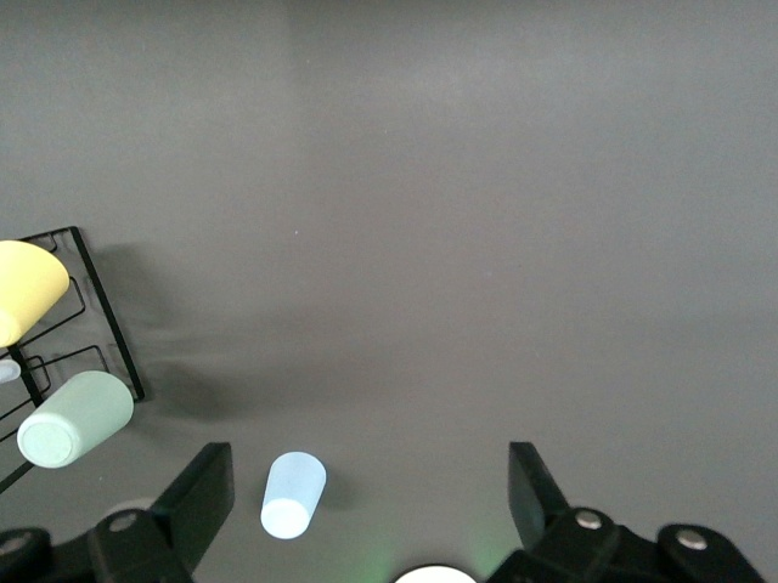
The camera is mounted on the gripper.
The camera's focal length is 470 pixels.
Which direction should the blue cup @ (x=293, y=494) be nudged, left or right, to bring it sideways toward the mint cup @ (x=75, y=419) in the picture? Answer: left
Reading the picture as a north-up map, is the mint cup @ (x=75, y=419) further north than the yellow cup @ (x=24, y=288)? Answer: no
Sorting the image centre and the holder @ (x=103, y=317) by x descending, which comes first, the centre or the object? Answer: the centre
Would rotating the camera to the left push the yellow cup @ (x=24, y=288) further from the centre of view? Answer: no
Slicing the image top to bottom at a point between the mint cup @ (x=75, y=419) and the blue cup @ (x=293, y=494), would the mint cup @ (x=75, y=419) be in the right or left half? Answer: left
